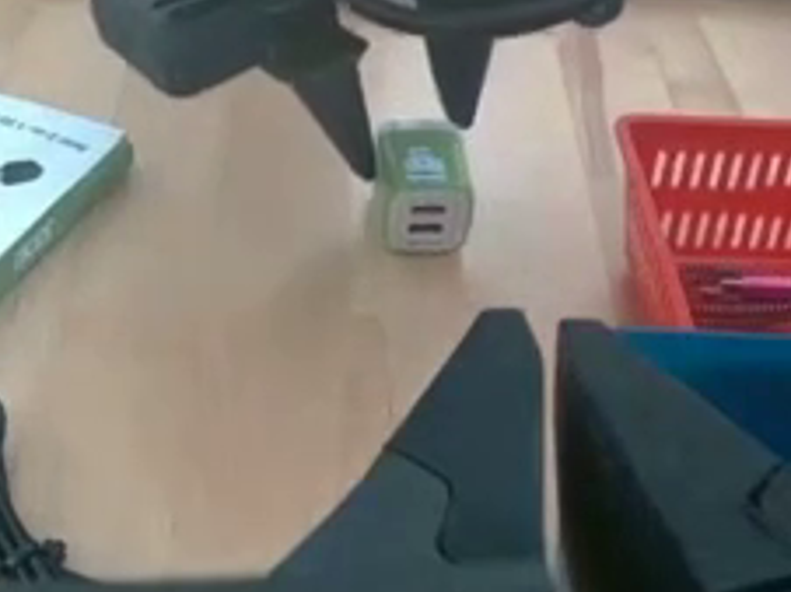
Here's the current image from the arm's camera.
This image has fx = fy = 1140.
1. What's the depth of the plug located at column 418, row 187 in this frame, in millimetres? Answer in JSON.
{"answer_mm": 402}
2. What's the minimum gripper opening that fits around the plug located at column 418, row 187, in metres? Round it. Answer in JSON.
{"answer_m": 0.04}
